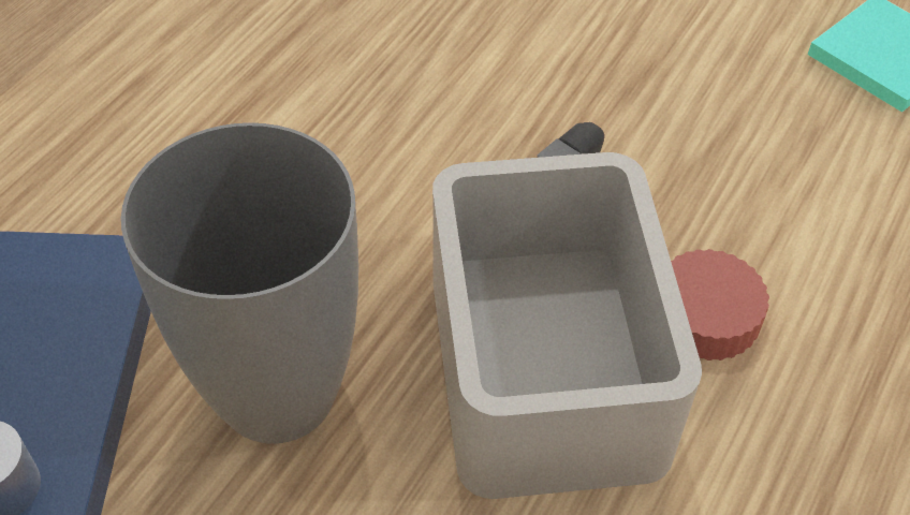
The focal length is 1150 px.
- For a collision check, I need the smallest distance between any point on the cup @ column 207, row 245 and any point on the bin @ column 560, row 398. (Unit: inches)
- ~1.3 inches
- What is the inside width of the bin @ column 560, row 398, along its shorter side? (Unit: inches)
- ~2.7 inches
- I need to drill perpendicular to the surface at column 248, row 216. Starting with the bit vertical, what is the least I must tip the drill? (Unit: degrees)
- ~86 deg
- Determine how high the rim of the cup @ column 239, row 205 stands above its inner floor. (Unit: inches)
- ~4.4 inches
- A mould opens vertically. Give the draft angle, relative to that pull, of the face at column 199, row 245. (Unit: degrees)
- ~6 deg
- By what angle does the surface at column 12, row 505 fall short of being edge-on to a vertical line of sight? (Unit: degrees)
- ~0 deg
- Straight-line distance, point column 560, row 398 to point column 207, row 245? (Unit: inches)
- ~5.6 inches
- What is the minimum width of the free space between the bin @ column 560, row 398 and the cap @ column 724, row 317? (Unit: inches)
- ~0.2 inches
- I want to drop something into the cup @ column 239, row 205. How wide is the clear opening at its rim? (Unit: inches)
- ~2.8 inches
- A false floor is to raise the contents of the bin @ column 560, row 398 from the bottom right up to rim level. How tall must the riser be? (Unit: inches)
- ~2.1 inches
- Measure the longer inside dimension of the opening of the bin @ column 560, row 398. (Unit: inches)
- ~4.0 inches
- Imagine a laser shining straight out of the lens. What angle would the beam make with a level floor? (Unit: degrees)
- ~52 deg
